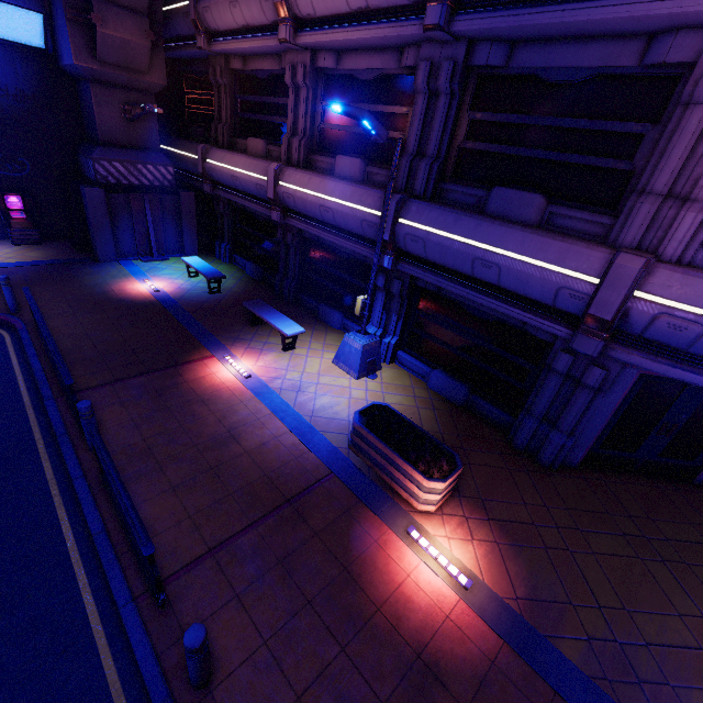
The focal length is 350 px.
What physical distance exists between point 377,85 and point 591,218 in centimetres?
643

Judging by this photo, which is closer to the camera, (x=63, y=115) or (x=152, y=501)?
(x=152, y=501)

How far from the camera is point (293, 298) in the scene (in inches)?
533

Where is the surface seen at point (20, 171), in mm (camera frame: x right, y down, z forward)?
(-13360, -7245, 14180)

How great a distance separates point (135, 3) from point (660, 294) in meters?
17.0

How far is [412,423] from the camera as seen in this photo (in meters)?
7.22

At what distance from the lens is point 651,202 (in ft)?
18.4

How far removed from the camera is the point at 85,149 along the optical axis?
44.9ft

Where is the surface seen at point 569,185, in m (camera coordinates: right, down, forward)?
(4.21, -3.21, 6.78)

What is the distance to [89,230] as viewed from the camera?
14.0 m

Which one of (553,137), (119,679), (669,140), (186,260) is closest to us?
(119,679)

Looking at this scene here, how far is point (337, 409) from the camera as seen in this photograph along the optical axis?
28.1 feet

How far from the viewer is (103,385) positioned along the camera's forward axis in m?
8.03

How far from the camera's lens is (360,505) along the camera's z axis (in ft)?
20.8

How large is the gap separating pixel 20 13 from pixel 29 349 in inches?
485

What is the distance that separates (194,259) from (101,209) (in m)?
3.80

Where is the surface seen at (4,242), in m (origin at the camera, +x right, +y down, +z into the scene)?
(-14.29, -4.51, 14.49)

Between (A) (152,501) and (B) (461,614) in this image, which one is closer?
(B) (461,614)

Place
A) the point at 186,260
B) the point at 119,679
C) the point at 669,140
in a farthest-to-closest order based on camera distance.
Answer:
the point at 186,260
the point at 669,140
the point at 119,679

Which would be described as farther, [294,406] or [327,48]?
[327,48]

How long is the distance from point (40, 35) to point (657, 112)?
19.2m

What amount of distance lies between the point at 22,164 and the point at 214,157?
26.3 ft

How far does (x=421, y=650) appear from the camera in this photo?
4598 millimetres
